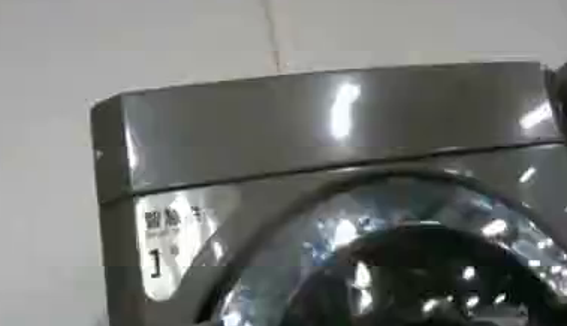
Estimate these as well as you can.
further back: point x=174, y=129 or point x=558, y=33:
point x=558, y=33
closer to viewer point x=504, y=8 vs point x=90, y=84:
point x=90, y=84
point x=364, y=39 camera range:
5 feet
